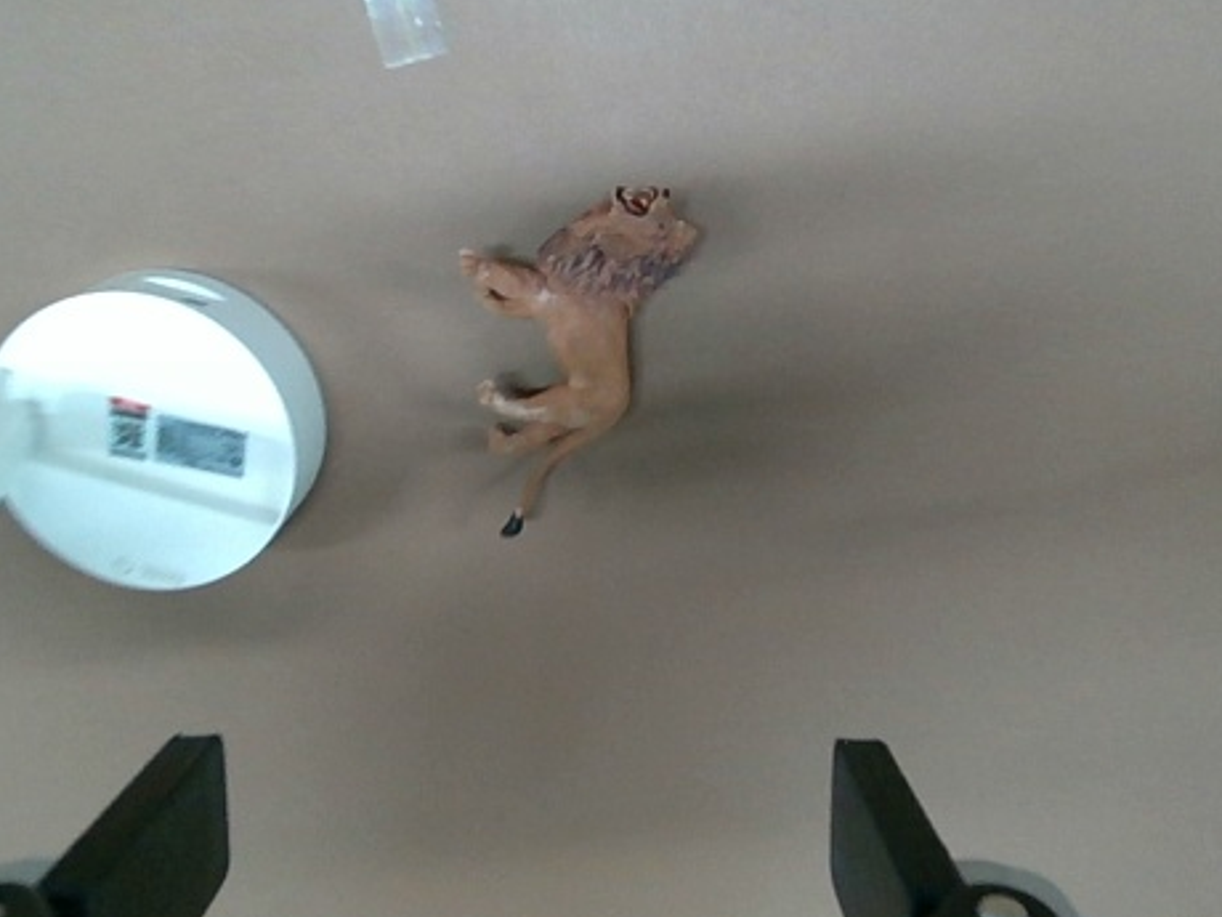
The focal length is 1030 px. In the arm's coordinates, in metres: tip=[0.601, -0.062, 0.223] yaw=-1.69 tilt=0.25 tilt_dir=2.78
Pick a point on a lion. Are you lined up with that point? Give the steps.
Lion: pixel (593, 275)
Going straight down, the gripper lands at: (604, 350)
Error right in the picture ≈ -0.002 m
Error up in the picture ≈ 0.028 m
Picture right, in the arm's axes = (cos(yaw), sin(yaw)) = (cos(-1.69), sin(-1.69)) = (-0.119, -0.993)
Picture up, in the arm's axes = (-sin(yaw), cos(yaw)) = (0.993, -0.119)
Move = error right × picture right + error up × picture up = -0.002 × (-0.119, -0.993) + 0.028 × (0.993, -0.119) = (0.028, -0.001) m
Target = tip + move = (0.601, -0.062) + (0.028, -0.001) = (0.629, -0.063) m
Length of the move = √(0.028² + (-0.001)²) = 0.028 m
Lined up (within 0.02 m)? 0.028 ≥ 0.02, so no
